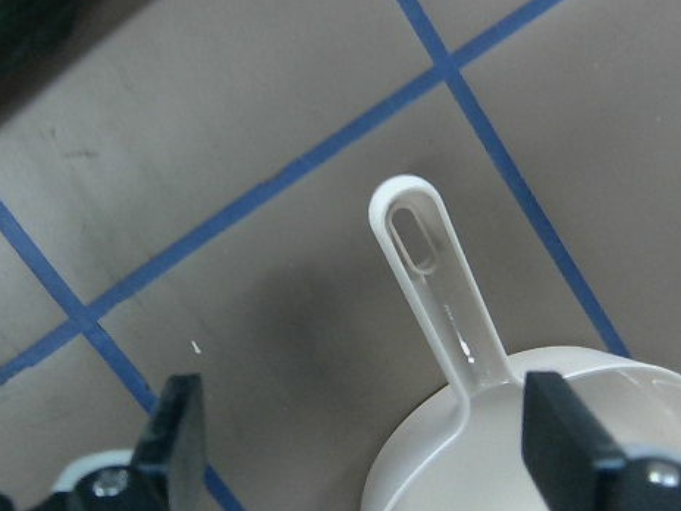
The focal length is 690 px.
the surface at column 85, row 163 z-depth - 14 inches
distance from camera to the handle at column 430, row 266 - 15 inches
the surface at column 394, row 58 camera range - 14 inches
camera proximity the surface at column 2, row 248 vs the surface at column 631, row 489 - The surface at column 631, row 489
